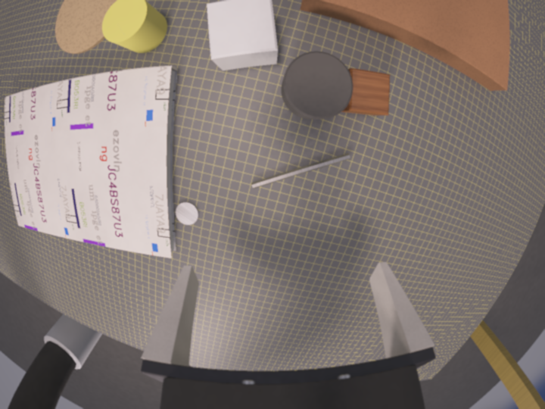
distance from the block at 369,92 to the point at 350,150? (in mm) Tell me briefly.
Roughly 54 millimetres.

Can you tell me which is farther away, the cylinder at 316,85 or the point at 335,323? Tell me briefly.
The point at 335,323 is the farther one.

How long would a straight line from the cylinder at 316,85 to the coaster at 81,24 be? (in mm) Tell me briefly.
Estimated: 233 millimetres.

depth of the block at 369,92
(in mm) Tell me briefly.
150 millimetres.

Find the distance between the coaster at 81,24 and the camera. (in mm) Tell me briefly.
Somewhere near 144 millimetres.

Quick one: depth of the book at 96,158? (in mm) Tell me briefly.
179 millimetres.

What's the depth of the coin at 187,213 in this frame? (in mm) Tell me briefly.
209 millimetres or so.

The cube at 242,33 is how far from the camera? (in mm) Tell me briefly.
I'd estimate 128 millimetres.

